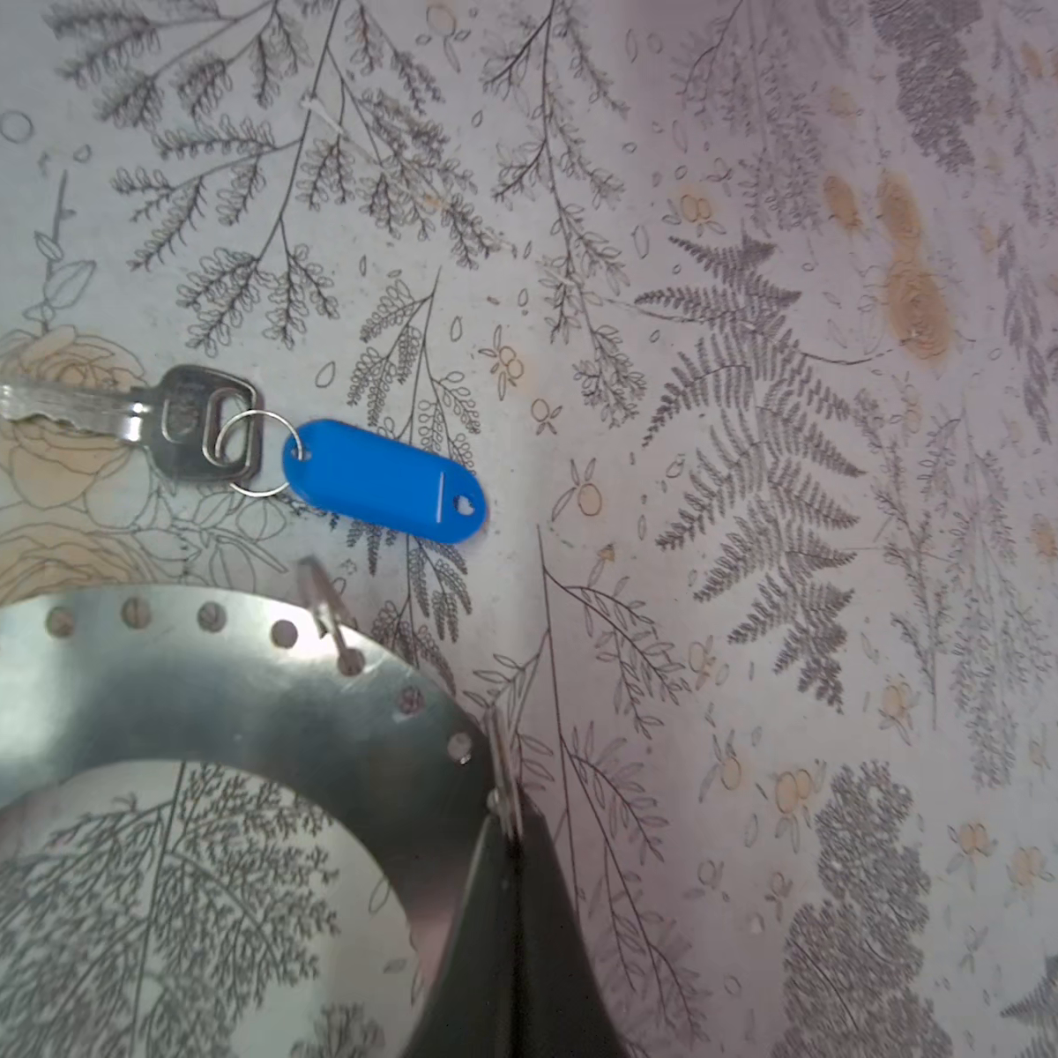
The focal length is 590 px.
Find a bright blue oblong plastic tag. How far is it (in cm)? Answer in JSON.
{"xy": [362, 475], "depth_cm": 13.6}
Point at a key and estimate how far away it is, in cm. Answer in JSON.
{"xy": [168, 416], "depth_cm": 12.5}
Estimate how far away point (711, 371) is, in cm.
19.6
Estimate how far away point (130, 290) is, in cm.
12.7
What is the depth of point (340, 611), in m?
0.136
